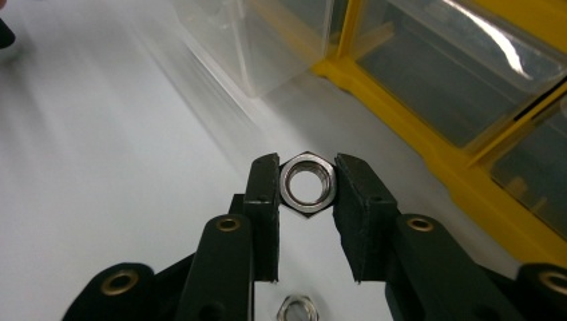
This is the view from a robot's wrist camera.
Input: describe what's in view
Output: A black two-finger gripper holds a metal hex nut above a white surface, with another nut below it and a clear bin and a yellow-framed organizer with clear compartments behind.
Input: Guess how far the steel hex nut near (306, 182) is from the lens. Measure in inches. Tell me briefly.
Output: Approximately 8.0 inches.
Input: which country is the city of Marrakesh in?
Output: Marrakesh is in Morocco.
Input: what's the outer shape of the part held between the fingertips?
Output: It's hexagonal, with a round hole through the middle.
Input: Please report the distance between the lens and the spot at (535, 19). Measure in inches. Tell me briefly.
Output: 4.5 inches.
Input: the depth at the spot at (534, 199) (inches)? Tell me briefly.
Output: Maybe 6.4 inches.
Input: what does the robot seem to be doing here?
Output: It seems to be picking up or sorting small hardware near some storage bins.
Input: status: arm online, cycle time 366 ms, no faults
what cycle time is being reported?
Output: 366 ms
